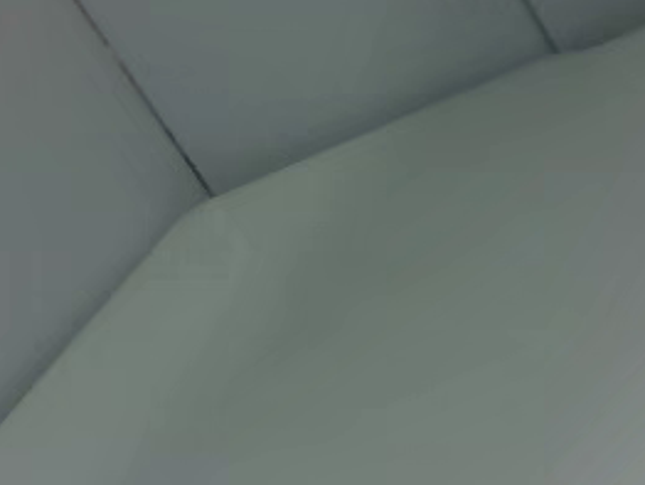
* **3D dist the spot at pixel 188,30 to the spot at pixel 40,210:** 0.19 metres
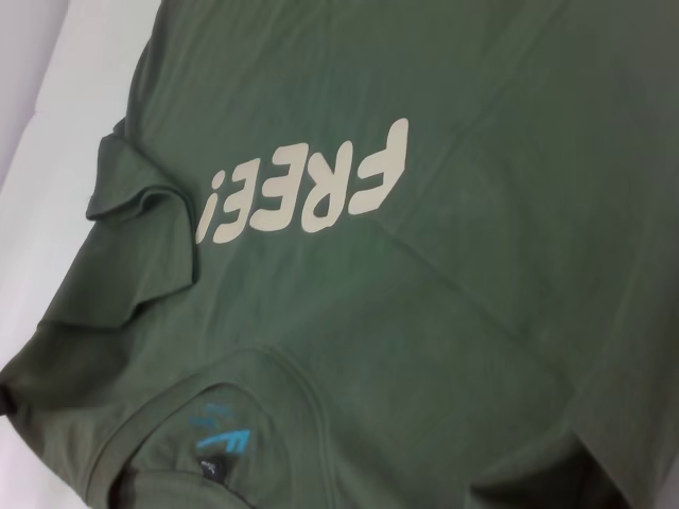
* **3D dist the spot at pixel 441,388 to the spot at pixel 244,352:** 0.12 metres
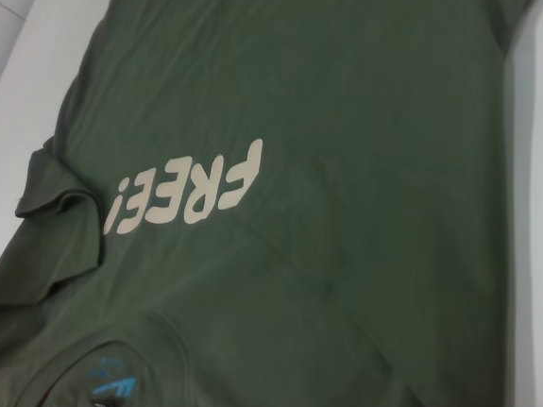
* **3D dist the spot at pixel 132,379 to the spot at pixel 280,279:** 0.12 metres
